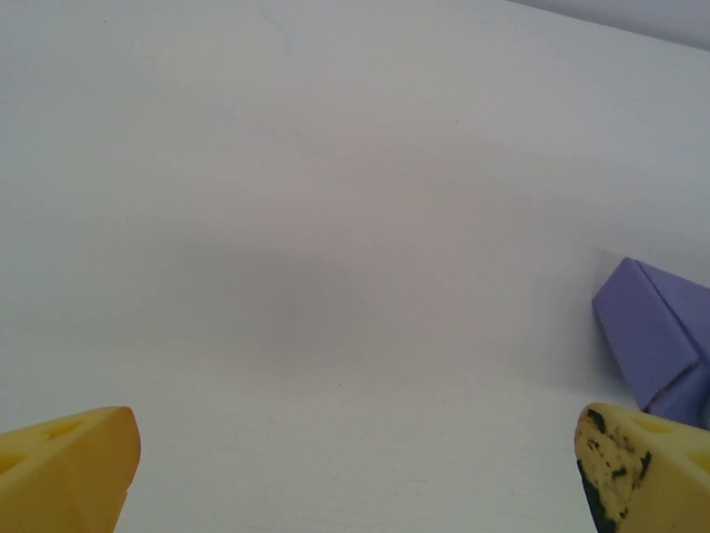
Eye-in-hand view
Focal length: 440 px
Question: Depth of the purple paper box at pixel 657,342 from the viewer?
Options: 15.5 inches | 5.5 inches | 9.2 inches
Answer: 9.2 inches

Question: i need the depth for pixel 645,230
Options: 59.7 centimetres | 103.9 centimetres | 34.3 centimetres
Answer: 34.3 centimetres

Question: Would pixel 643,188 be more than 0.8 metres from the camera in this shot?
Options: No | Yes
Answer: No

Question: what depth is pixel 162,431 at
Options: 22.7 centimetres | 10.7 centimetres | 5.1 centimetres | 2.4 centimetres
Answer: 22.7 centimetres

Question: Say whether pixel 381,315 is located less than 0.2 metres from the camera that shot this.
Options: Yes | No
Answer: No

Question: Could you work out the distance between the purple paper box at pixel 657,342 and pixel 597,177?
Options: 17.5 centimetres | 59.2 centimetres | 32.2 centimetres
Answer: 17.5 centimetres

